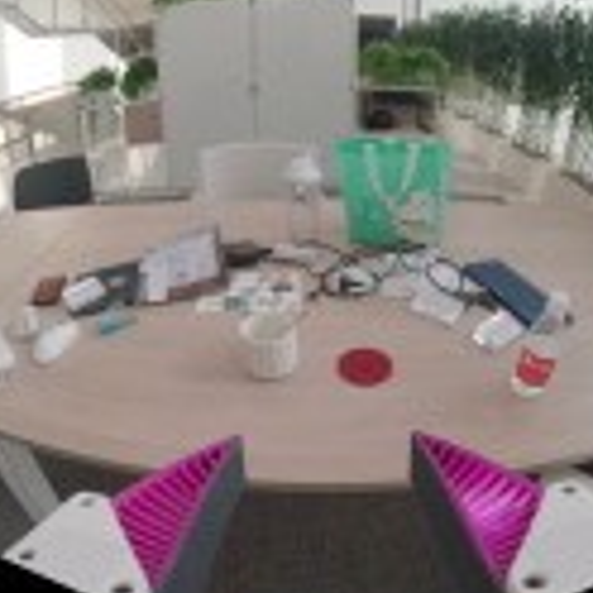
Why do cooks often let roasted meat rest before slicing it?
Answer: Resting helps the meat hold on to more of its juices when it is cut.
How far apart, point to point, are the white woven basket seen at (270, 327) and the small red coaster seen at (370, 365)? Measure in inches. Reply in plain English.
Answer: Measured in 3D, the distance from the white woven basket seen at (270, 327) to the small red coaster seen at (370, 365) is 6.8 inches.
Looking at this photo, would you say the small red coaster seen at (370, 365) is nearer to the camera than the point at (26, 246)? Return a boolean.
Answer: true
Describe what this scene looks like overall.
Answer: A light wooden table in a bright indoor space is cluttered with bottles, cables, a bag and various small items. Two gripper fingers with pink inner surfaces reach in from the bottom. Behind the table are chairs, pale panels and green plants.
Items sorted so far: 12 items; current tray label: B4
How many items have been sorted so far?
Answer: 12 items
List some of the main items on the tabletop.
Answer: Green bag, bottles, white cup-like container, red disc, cables, dark blue item
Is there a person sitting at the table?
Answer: No, nobody is there.
